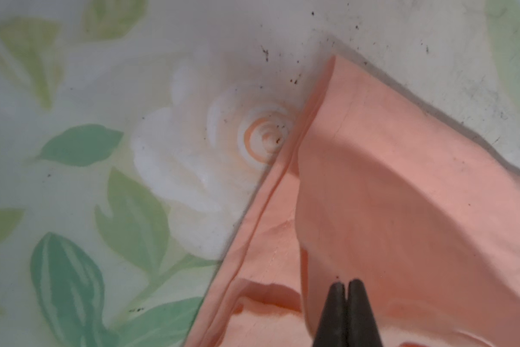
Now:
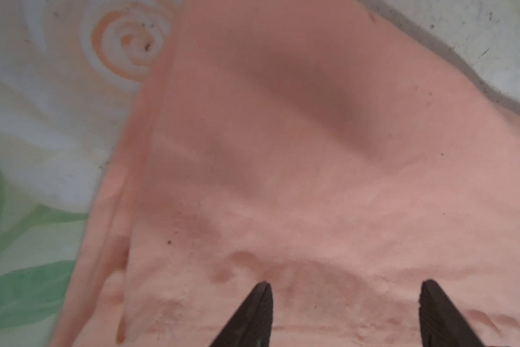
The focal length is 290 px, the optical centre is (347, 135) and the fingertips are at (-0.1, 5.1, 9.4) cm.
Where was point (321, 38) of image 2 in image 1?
[392, 133]
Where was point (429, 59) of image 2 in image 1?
[463, 140]
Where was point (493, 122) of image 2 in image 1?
[505, 181]
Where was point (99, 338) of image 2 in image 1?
out of view
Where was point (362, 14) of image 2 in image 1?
[420, 113]
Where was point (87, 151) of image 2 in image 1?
[227, 213]
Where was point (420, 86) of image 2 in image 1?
[457, 158]
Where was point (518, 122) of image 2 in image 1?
out of view
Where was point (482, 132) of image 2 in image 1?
[497, 188]
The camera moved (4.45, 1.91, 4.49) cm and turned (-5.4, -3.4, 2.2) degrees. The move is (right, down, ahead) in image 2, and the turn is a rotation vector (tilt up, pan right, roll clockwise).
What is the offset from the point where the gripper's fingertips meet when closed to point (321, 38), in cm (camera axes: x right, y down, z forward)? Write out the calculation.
Match in image 1: (392, 133)
Lens distortion: small
Corrected for the turn = (392, 133) rotated by (5.4, 3.4, -2.2) degrees = (409, 103)
Disparity in x = 409 - 321 = 88 px
Pixels from centre = 409 - 347 = 62 px
Depth = (focal length * move right - pixels from centre * move ahead) / disparity = (290 * 4.45 - 62 * 4.49) / 88 = (1290.5 - 278.38) / 88 = 1012.12 / 88 = 11.5 cm
Right of the camera: about -1.0 cm
Down from the camera: about -3.6 cm
From the fingertips = (right, down, depth) - fingertips = (-1.0, -3.6, 11.5) - (-0.1, 5.1, 9.4) = (-0.9, -8.7, 2.1) cm
Between the fingers? no
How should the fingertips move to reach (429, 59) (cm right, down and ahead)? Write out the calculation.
Match in image 1: (463, 140)
Lens distortion: small, but non-square pixels can throw off triangulation
Depth by eye: about 12.8 cm
Right of the camera: about 3.6 cm
Down from the camera: about -3.1 cm
From the fingertips = (right, down, depth) - fingertips = (3.6, -3.1, 12.8) - (-0.1, 5.1, 9.4) = (3.7, -8.2, 3.4) cm
Between the fingers? no
